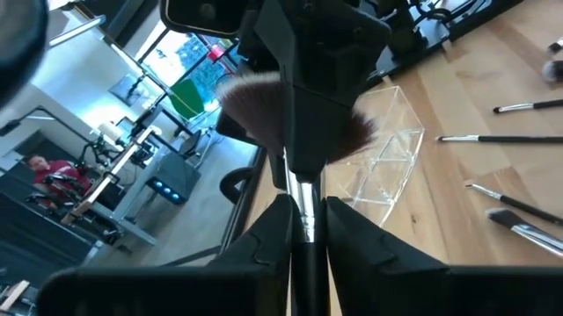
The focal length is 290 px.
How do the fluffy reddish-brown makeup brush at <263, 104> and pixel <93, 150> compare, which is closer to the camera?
The fluffy reddish-brown makeup brush at <263, 104>.

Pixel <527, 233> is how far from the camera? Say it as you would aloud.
Twenty-three centimetres.

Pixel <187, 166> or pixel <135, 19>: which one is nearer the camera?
Pixel <187, 166>.

